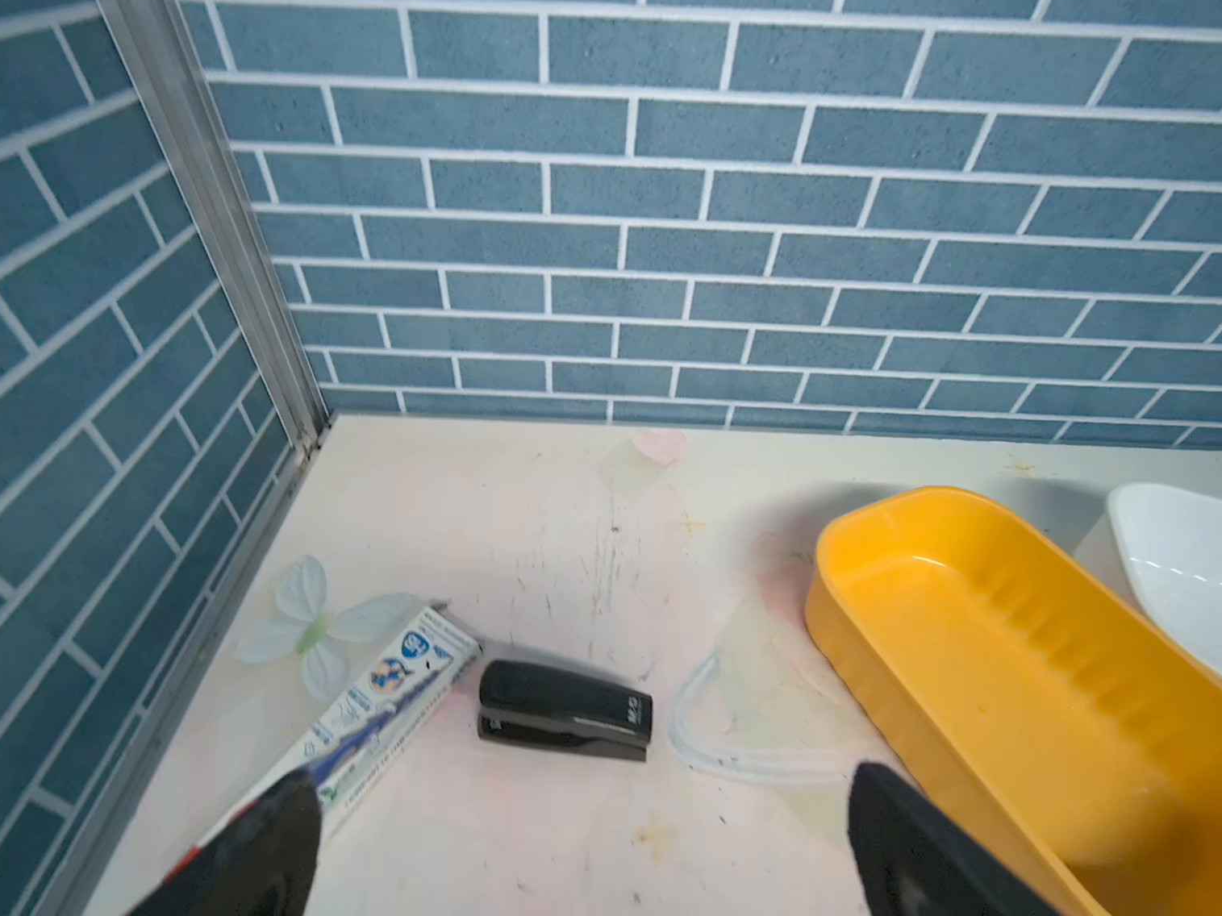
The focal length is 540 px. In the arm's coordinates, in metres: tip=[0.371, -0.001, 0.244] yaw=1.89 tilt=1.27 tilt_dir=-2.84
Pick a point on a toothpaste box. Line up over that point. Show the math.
Toothpaste box: pixel (381, 695)
Where the gripper would land: below the picture
Offset right in the picture ≈ -0.108 m
Offset up in the picture ≈ 0.118 m
Picture right, in the arm's axes = (cos(yaw), sin(yaw)) = (cos(1.89), sin(1.89)) = (-0.314, 0.949)
Picture up, in the arm's axes = (-sin(yaw), cos(yaw)) = (-0.949, -0.314)
Move = offset right × picture right + offset up × picture up = -0.108 × (-0.314, 0.949) + 0.118 × (-0.949, -0.314) = (-0.078, -0.140) m
Goal = tip + move = (0.371, -0.001) + (-0.078, -0.140) = (0.293, -0.141) m
Length of the move = √((-0.078)² + (-0.140)²) = 0.160 m
Lined up already (within 0.02 m)? 0.160 ≥ 0.02, so no
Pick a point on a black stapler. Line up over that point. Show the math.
Black stapler: pixel (565, 711)
Where the gripper would land: below the picture
Offset right in the picture ≈ 0.003 m
Offset up in the picture ≈ 0.098 m
Picture right, in the arm's axes = (cos(yaw), sin(yaw)) = (cos(1.89), sin(1.89)) = (-0.314, 0.949)
Picture up, in the arm's axes = (-sin(yaw), cos(yaw)) = (-0.949, -0.314)
Move = offset right × picture right + offset up × picture up = 0.003 × (-0.314, 0.949) + 0.098 × (-0.949, -0.314) = (-0.094, -0.028) m
Goal = tip + move = (0.371, -0.001) + (-0.094, -0.028) = (0.277, -0.029) m
Length of the move = √((-0.094)² + (-0.028)²) = 0.098 m
Lined up already (within 0.02 m)? 0.098 ≥ 0.02, so no
